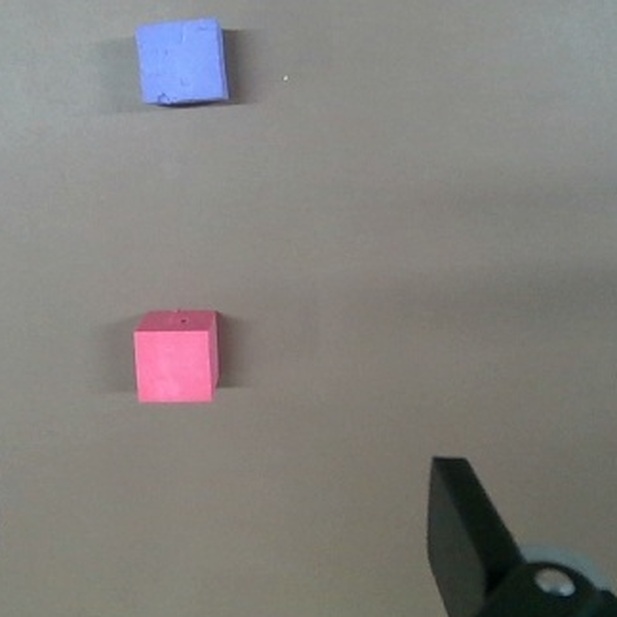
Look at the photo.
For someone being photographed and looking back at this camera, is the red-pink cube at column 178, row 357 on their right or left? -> right
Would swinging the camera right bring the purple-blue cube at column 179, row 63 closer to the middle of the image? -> no
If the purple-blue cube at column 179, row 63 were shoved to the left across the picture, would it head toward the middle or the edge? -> the edge
